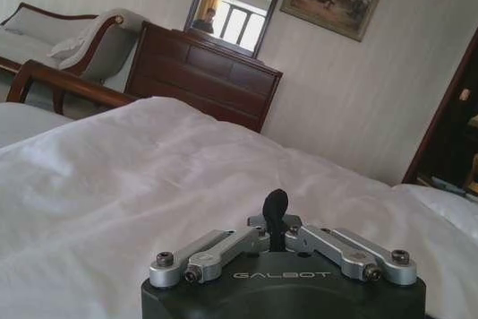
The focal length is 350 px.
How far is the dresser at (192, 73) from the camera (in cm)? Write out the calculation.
Real span ≈ 114.2 cm
Opposite edges: (134, 57), (272, 97)
Span in the image = √((272 − 134)² + (97 − 57)²) = 144 px
Depth = focal length × real span ÷ span in the image = 350 × 114.2 ÷ 144 = 277.6 cm
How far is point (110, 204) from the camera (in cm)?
50.1
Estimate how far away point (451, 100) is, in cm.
324.7
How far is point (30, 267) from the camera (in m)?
0.331
